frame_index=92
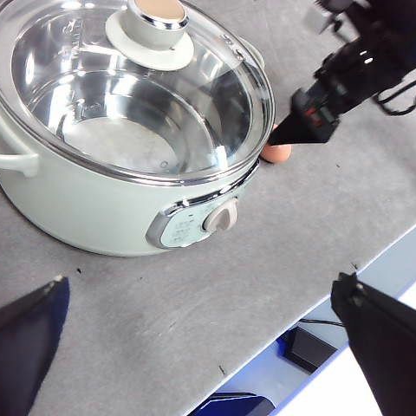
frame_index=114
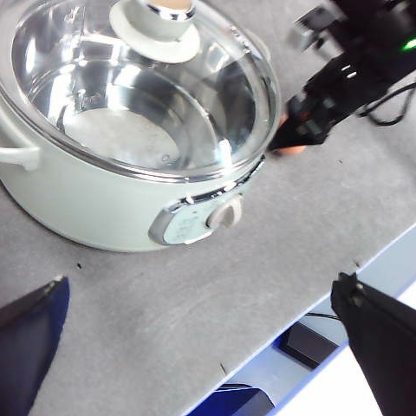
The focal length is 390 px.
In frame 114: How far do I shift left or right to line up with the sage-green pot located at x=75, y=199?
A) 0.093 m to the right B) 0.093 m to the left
B)
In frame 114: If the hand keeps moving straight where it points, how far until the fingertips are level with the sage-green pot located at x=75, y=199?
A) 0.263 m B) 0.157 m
B)
